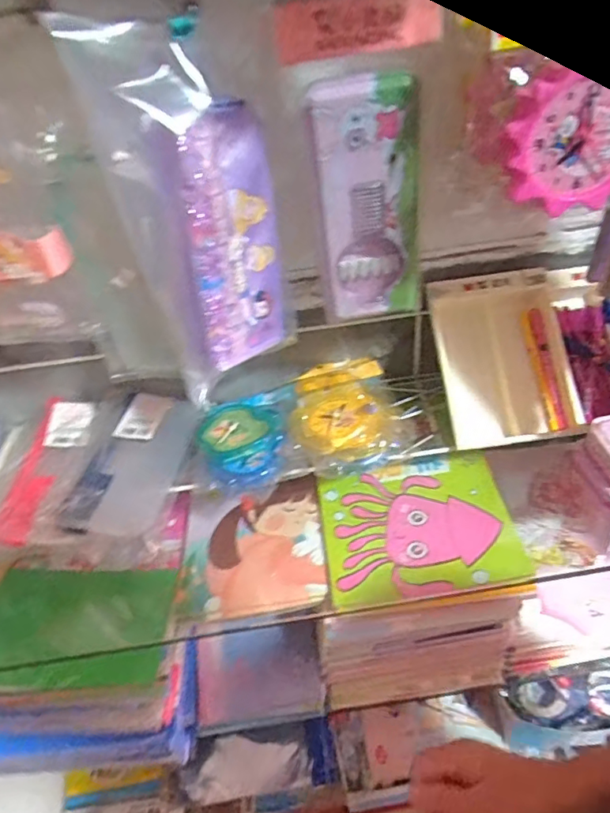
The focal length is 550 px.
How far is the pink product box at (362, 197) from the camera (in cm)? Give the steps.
Endpoints: (359, 73), (385, 314)
True span ≈ 21.1 cm
Apparent span = √((385 - 359)² + (314 - 73)²) = 242 px
Depth = focal length × true span / apparent span = 550 × 21.1 / 242 = 48.0 cm
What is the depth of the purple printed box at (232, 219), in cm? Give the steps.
Endpoints: (216, 103), (249, 360)
True span ≈ 22.8 cm
Apparent span = √((249 - 216)² + (360 - 103)²) = 259 px
Depth = focal length × true span / apparent span = 550 × 22.8 / 259 = 48.4 cm
